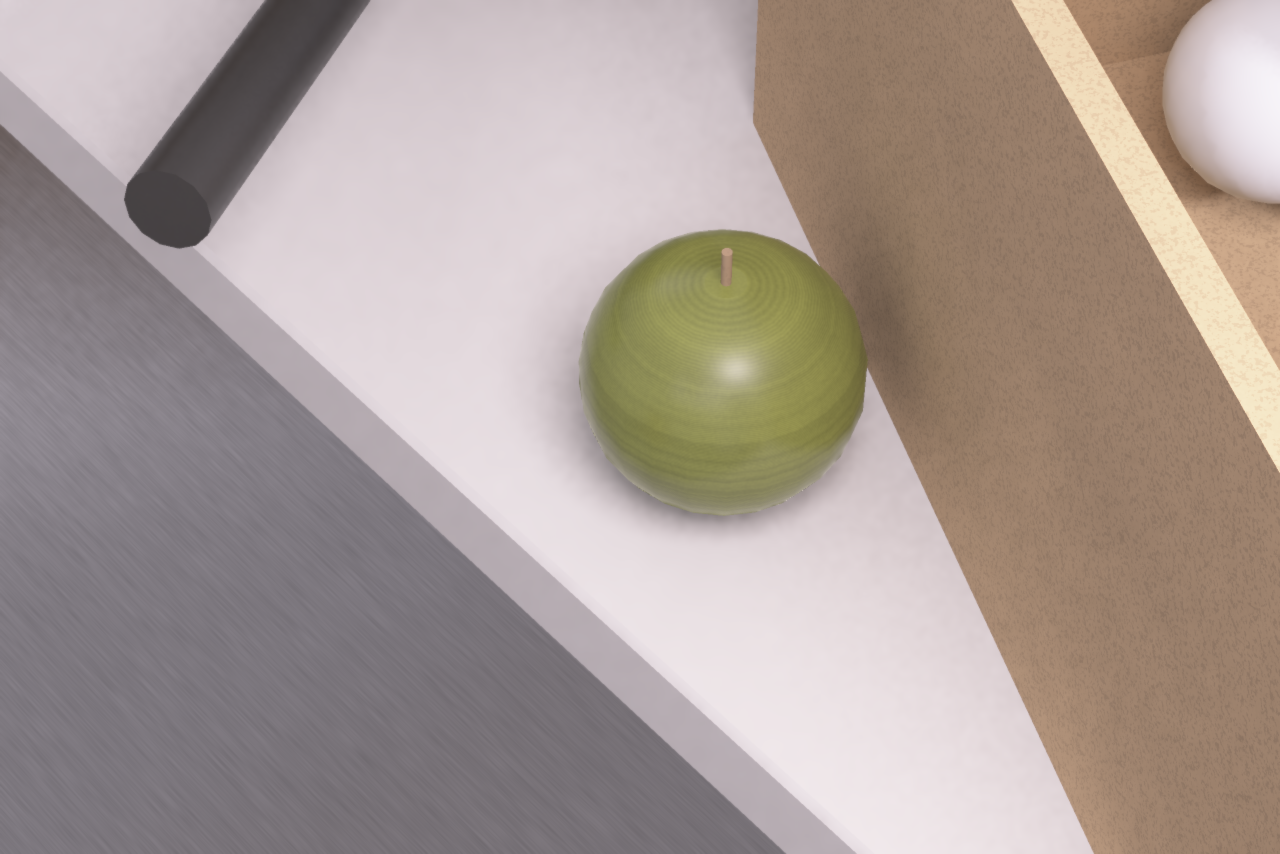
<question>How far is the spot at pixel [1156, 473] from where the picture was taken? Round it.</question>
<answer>22 in</answer>
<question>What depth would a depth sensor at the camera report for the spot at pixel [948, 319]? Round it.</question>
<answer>26 in</answer>
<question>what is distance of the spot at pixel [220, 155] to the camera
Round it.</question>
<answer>27 in</answer>
